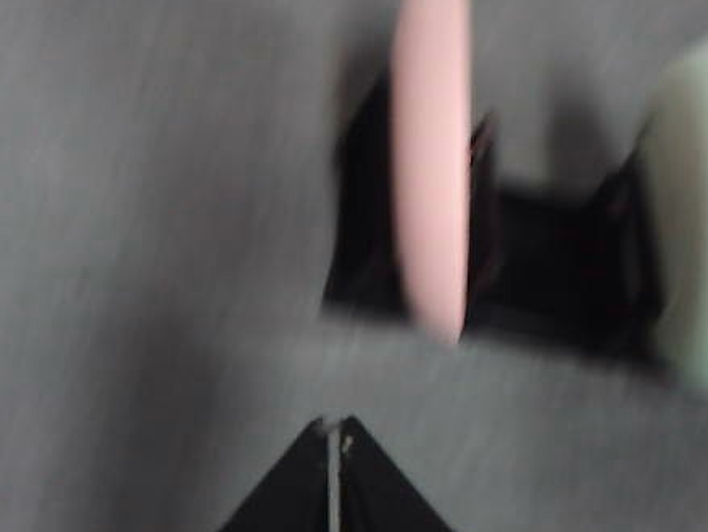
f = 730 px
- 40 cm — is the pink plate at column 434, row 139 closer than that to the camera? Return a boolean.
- true
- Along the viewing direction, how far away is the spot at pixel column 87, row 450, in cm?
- 33.9 cm
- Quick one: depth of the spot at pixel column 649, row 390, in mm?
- 469 mm
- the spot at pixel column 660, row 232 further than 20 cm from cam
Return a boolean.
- true
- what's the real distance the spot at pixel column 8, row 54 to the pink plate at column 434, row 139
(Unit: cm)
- 26.9 cm
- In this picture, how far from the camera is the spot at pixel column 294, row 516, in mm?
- 90 mm
